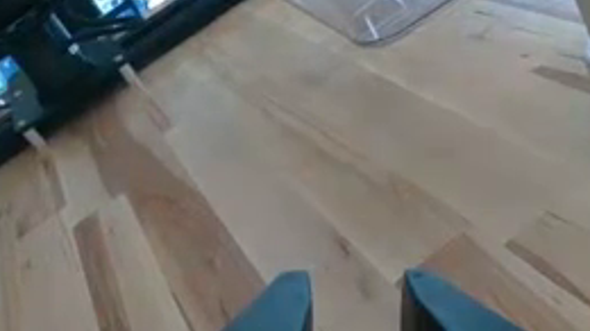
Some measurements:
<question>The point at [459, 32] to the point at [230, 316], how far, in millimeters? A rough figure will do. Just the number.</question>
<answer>237</answer>
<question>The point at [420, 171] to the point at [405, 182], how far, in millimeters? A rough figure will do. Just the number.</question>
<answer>10</answer>
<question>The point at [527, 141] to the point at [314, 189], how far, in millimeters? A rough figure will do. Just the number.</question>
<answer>118</answer>
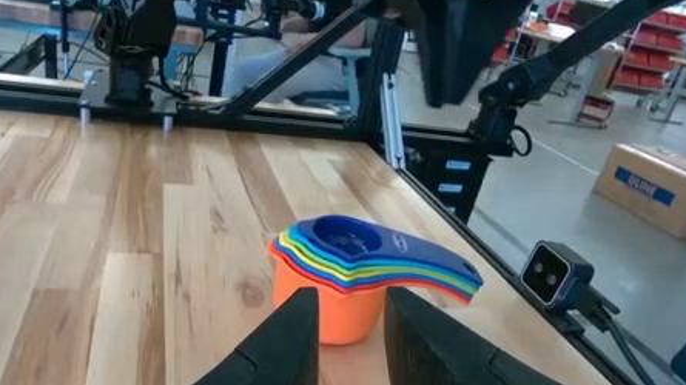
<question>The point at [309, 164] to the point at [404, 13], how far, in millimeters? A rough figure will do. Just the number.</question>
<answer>360</answer>
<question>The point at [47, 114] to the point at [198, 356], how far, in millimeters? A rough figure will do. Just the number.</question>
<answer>503</answer>
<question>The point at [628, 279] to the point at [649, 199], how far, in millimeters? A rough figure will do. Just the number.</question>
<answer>1229</answer>
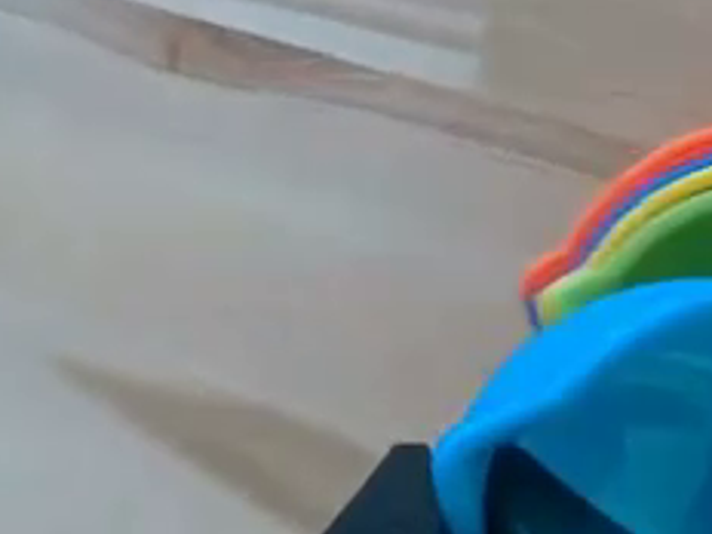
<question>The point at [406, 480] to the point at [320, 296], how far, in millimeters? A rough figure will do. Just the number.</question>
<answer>172</answer>
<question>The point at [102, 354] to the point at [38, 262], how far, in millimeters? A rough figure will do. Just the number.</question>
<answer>34</answer>
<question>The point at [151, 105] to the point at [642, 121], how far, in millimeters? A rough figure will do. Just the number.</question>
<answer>131</answer>
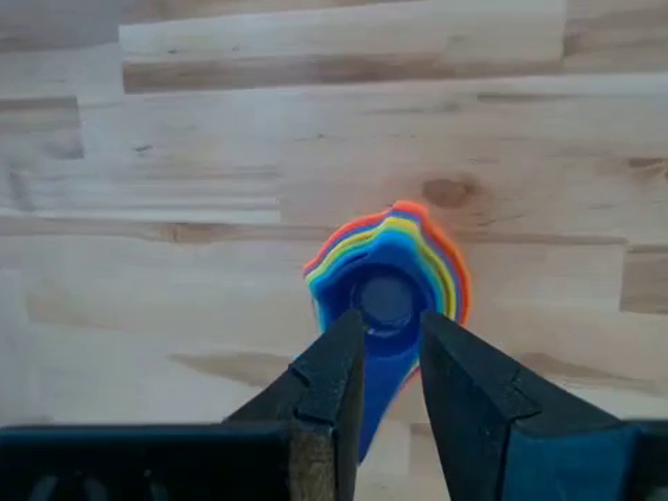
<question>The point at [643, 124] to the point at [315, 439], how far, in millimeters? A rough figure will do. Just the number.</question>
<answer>270</answer>
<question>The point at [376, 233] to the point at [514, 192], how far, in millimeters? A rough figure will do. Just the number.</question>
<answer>98</answer>
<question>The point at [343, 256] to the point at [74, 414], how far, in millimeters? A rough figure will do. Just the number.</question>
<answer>311</answer>
